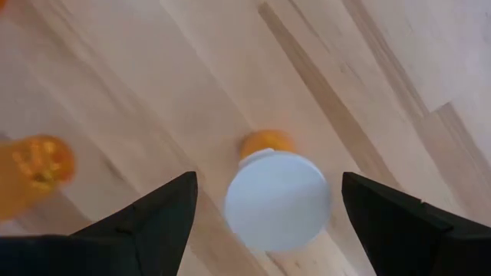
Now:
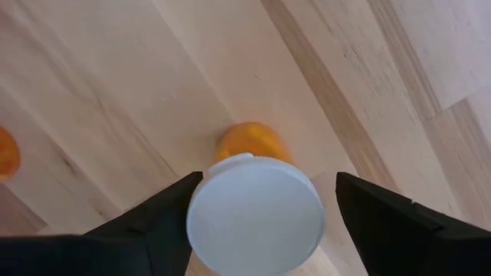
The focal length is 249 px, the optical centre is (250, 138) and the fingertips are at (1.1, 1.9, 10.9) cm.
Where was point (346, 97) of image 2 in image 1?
[345, 105]
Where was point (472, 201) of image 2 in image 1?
[467, 196]
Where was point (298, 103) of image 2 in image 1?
[306, 112]
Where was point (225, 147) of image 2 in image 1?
[245, 152]
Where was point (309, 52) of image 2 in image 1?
[312, 69]
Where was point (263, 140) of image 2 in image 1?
[278, 144]
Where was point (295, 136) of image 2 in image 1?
[305, 140]
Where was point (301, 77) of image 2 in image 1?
[306, 90]
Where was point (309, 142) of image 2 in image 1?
[317, 144]
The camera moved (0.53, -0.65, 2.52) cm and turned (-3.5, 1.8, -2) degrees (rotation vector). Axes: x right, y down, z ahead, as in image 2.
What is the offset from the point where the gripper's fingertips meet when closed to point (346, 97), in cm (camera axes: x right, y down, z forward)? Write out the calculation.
In image 1: (345, 105)
Lens distortion: small
With the camera's turn undone = (345, 105) rotated by (3.5, -1.8, 2) degrees = (338, 93)
Parallax in x = 338 − 346 = -8 px, too small to triangulate
Depth ≈ 13.3 cm
Right of the camera = (x − centre x) × depth ÷ focal length = (346 − 250) × 13.3 ÷ 249 = 5.1 cm
Down from the camera = (y − centre y) × depth ÷ focal length = (97 − 138) × 13.3 ÷ 249 = -2.2 cm
From the fingertips = (right, down, depth) − fingertips = (5.1, -2.2, 13.3) − (1.1, 1.9, 10.9) = (4.0, -4.1, 2.4) cm
Between the fingers? no
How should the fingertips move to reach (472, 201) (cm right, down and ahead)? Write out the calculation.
In image 1: (467, 196)
Lens distortion: small
With the camera's turn undone = (467, 196) rotated by (3.5, -1.8, 2) degrees = (449, 186)
Parallax in x = 449 − 472 = -23 px
Pixels from centre = 449 − 250 = 199 px
Depth = (focal length × move right − pixels from centre × move ahead) ÷ parallax = (249 × 0.53 − 199 × 2.52) ÷ (-23) = (131.97 − 501.48) ÷ (-23) = -369.51 ÷ (-23) = 16.1 cm
Right of the camera = (x − centre x) × depth ÷ focal length = (472 − 250) × 16.1 ÷ 249 = 14.4 cm
Down from the camera = (y − centre y) × depth ÷ focal length = (201 − 138) × 16.1 ÷ 249 = 4.1 cm
From the fingertips = (right, down, depth) − fingertips = (14.4, 4.1, 16.1) − (1.1, 1.9, 10.9) = (13.3, 2.2, 5.2) cm
Between the fingers? no
